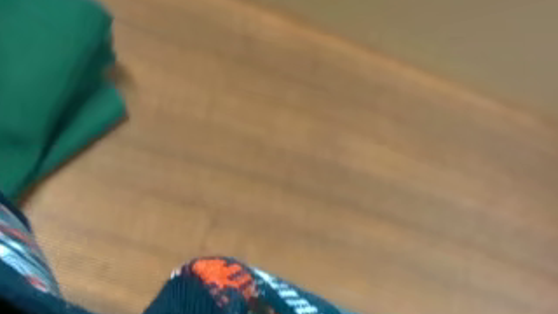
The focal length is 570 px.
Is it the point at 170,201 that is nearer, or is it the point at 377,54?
the point at 170,201

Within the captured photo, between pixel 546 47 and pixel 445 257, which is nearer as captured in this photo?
pixel 445 257

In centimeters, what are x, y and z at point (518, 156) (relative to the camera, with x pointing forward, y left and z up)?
(71.5, -28.9, 0.2)

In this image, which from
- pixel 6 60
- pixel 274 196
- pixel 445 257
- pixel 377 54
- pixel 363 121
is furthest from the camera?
pixel 377 54

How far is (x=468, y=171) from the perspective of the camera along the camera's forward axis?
2.186 ft

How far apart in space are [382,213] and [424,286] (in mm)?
79

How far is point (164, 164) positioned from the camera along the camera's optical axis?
1.694 ft

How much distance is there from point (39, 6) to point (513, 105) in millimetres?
594

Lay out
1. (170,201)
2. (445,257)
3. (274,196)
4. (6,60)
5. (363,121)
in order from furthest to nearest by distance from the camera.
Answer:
(363,121)
(445,257)
(274,196)
(170,201)
(6,60)

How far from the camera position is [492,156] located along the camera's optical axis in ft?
2.282

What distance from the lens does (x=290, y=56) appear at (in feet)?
2.121

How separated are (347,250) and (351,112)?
0.166m

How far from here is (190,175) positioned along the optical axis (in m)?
0.522

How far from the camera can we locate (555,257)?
25.73 inches

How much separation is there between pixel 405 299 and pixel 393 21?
1.022 feet

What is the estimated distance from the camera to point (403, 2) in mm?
639

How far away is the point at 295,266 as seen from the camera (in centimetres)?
52.0

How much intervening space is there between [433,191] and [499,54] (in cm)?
19.3

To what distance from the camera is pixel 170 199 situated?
0.502m

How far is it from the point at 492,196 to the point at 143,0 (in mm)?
446

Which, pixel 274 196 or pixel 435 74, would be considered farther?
pixel 435 74

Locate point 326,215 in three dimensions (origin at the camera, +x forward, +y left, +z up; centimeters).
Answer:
(56.1, -4.5, -5.6)

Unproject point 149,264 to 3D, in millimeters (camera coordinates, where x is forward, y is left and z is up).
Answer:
(466, 108, -88)
